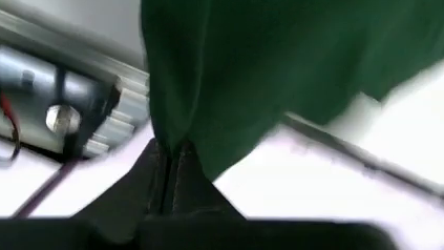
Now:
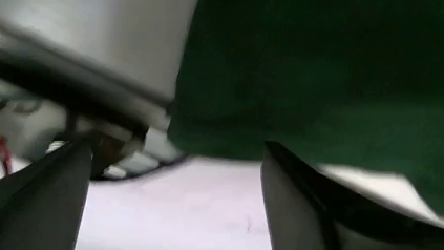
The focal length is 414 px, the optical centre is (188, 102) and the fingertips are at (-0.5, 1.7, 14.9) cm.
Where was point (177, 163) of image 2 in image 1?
[148, 123]
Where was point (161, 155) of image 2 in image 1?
[134, 120]
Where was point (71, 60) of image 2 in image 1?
[63, 33]
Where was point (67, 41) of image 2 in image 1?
[59, 14]
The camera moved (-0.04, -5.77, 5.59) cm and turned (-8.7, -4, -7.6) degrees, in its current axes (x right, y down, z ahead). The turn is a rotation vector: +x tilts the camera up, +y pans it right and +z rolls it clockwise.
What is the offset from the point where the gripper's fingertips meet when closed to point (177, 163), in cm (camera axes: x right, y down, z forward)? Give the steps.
Match in image 1: (148, 123)
Lens distortion: small
Without the rotation = (148, 123) rotated by (8.7, 4, 7.6) degrees = (179, 57)
Disparity in y = 57 - 163 = -106 px
Pixels from centre = 57 - 102 = -45 px
Depth = (focal length * move down - pixels from centre * move ahead) / disparity = (414 * (-5.77) - (-45) * 5.59) / (-106) = (-2388.78 - (-251.55)) / (-106) = -2137.23 / (-106) = 20.2 cm
Right of the camera = (x - centre x) * depth / focal length = (177 - 188) * 20.2 / 414 = -0.5 cm
Down from the camera = (y - centre y) * depth / focal length = (163 - 102) * 20.2 / 414 = 3.0 cm
From the fingertips = (right, down, depth) - fingertips = (-0.5, 3.0, 20.2) - (-0.5, 1.7, 14.9) = (0.0, 1.3, 5.3) cm
Between the fingers? no
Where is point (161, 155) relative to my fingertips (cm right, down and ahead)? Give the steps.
Match in image 1: (134, 120)
Lens distortion: small
Without the rotation = (134, 120) rotated by (8.7, 4, 7.6) degrees = (165, 52)
Disparity in y = 52 - 155 = -103 px
Pixels from centre = 52 - 102 = -50 px
Depth = (focal length * move down - pixels from centre * move ahead) / disparity = (414 * (-5.77) - (-50) * 5.59) / (-103) = (-2388.78 - (-279.5)) / (-103) = -2109.28 / (-103) = 20.5 cm
Right of the camera = (x - centre x) * depth / focal length = (161 - 188) * 20.5 / 414 = -1.3 cm
Down from the camera = (y - centre y) * depth / focal length = (155 - 102) * 20.5 / 414 = 2.6 cm
From the fingertips = (right, down, depth) - fingertips = (-1.3, 2.6, 20.5) - (-0.5, 1.7, 14.9) = (-0.8, 0.9, 5.6) cm
Between the fingers? no
